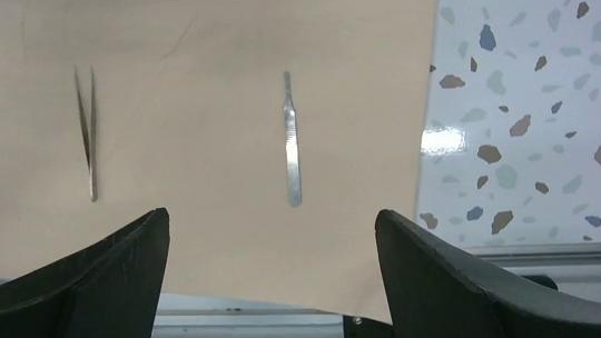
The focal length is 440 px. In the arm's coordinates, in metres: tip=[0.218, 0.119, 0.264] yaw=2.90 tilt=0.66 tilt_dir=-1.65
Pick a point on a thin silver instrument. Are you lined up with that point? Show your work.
Thin silver instrument: pixel (291, 116)
Going straight down, the gripper lands at: (309, 124)
Offset right in the image ~ -0.016 m
Offset up in the image ~ 0.007 m
Image right, in the arm's axes = (cos(yaw), sin(yaw)) = (cos(2.90), sin(2.90)) = (-0.971, 0.239)
Image up, in the arm's axes = (-sin(yaw), cos(yaw)) = (-0.239, -0.971)
Move = offset right * image right + offset up * image up = -0.016 * (-0.971, 0.239) + 0.007 * (-0.239, -0.971) = (0.014, -0.011) m
Goal = tip + move = (0.218, 0.119) + (0.014, -0.011) = (0.232, 0.108) m
Length of the move = sqrt(0.014**2 + (-0.011)**2) = 0.018 m
Lined up (within 0.02 m)? 0.018 < 0.02, so yes
